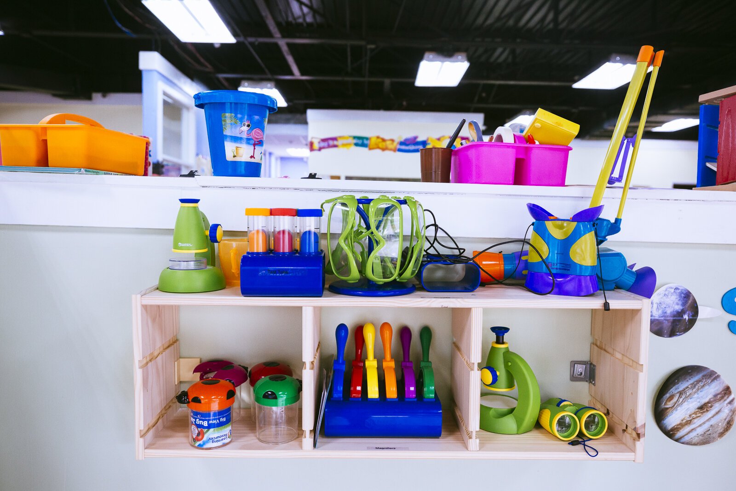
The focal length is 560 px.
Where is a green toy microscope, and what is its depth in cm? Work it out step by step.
Location: (506, 381)
Endpoints: (500, 327), (514, 434)
Size in pixels = √((514 - 500)² + (434 - 327)²) = 108 px
Actual size ≈ 22.2 cm
Depth = focal length × actual size / size in pixels = 560 × 22.2 / 108 = 115.1 cm
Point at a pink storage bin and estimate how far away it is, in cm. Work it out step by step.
Location: (510, 163)
Endpoints: (452, 163), (566, 165)
Size in pixels = √((566 - 452)² + (165 - 163)²) = 114 px
Actual size ≈ 24.5 cm
Depth = focal length × actual size / size in pixels = 560 × 24.5 / 114 = 120.4 cm
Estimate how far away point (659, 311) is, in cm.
128.9
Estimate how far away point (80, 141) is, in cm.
115.5
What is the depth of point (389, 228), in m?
1.076
